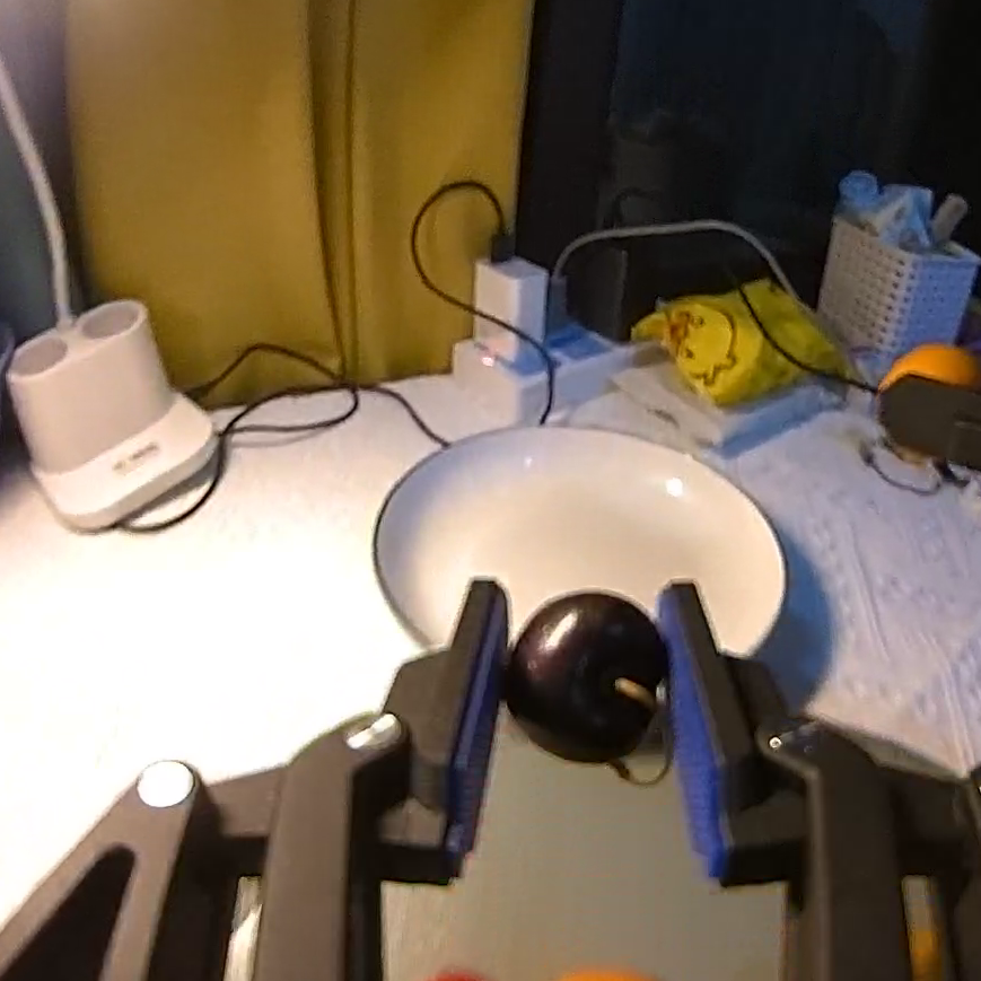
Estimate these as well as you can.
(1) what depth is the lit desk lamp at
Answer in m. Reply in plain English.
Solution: It's about 0.313 metres away.
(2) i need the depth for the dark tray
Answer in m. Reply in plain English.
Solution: 0.194 metres.
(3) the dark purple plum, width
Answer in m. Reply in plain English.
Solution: Looks like 0.025 metres.
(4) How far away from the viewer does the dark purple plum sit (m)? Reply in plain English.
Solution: The depth is 0.102 metres.
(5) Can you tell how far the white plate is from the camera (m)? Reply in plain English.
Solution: Its depth is about 0.336 metres.
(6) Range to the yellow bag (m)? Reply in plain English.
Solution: Estimated at 0.415 metres.
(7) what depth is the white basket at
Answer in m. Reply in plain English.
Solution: I'd say 0.468 metres.
